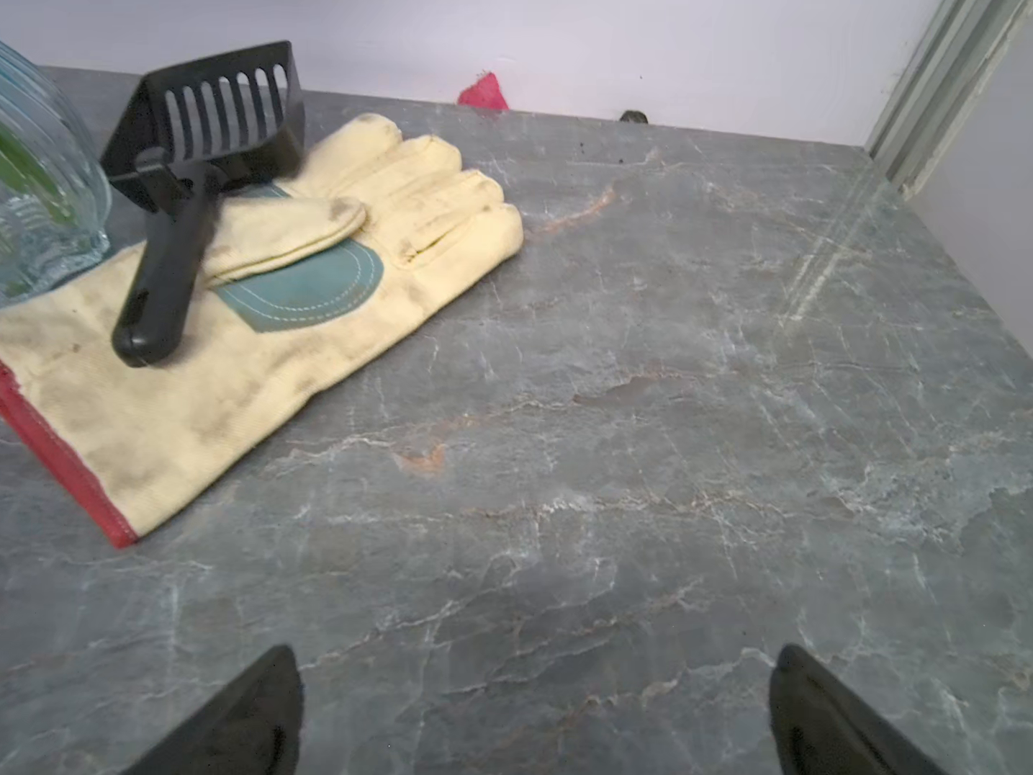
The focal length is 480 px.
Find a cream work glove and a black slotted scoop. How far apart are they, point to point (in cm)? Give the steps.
Cream work glove: at (337, 258), depth ≈ 23.4 cm
Black slotted scoop: at (208, 132), depth ≈ 27.0 cm
Difference across the image ≈ 11.5 cm
Depth difference = 27.0 - 23.4 = 3.6 cm
Distance = √(difference across the image² + depth difference²) = √(11.5² + 3.6²) = 12.1 cm
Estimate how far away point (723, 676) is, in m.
0.150
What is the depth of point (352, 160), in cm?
28.3
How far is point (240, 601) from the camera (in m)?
0.152
